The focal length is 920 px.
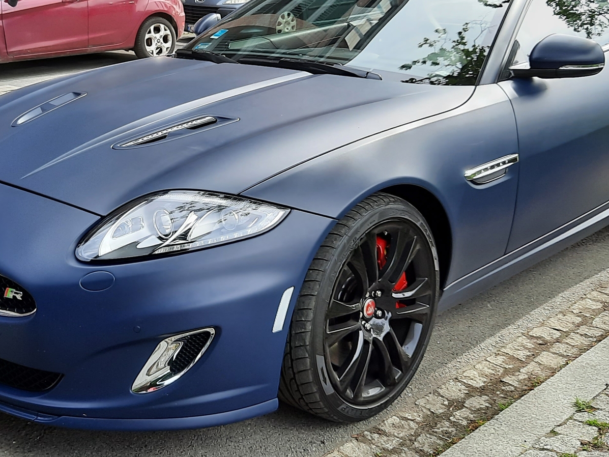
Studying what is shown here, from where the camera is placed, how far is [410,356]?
327 cm

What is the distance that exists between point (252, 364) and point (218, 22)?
2.45m

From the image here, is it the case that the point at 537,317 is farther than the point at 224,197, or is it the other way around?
the point at 537,317

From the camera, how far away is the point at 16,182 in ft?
9.25

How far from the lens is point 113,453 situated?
2.93 m

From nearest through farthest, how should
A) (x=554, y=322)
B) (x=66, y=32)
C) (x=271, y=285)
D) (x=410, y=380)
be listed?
(x=271, y=285) < (x=410, y=380) < (x=554, y=322) < (x=66, y=32)

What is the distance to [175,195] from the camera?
266 cm

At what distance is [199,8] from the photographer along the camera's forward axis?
13237 millimetres

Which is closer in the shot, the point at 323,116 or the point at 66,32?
the point at 323,116

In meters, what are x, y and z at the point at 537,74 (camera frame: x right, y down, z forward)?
(0.91, -0.61, 3.71)

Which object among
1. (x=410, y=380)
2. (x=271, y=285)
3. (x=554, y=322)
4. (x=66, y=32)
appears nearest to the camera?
(x=271, y=285)

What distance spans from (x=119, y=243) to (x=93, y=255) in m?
0.08

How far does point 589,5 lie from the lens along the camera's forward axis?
14.9 feet

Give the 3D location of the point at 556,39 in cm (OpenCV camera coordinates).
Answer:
(100, -76, 374)

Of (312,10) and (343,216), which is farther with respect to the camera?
(312,10)

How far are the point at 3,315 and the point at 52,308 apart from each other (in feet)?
0.59

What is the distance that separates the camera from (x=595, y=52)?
373 cm

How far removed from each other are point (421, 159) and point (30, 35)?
9047 millimetres

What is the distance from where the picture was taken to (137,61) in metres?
4.05

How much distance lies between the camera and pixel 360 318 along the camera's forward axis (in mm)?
3007

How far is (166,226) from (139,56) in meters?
10.9

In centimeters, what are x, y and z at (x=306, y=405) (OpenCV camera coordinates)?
(0, 55, 294)

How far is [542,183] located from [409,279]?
2.98ft
